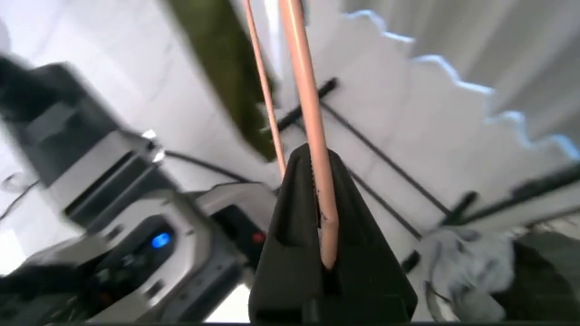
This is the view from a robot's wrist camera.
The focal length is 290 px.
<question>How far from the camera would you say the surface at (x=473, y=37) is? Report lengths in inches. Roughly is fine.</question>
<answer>The depth is 43 inches.</answer>
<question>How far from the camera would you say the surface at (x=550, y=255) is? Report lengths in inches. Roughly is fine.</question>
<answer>The depth is 33 inches.</answer>
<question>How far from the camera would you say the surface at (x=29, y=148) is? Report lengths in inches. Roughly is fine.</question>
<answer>The depth is 19 inches.</answer>
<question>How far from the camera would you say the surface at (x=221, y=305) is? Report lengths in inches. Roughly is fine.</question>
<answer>The depth is 15 inches.</answer>
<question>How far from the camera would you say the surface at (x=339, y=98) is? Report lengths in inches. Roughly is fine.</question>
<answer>The depth is 51 inches.</answer>
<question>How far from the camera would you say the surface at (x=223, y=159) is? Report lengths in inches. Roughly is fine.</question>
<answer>The depth is 49 inches.</answer>
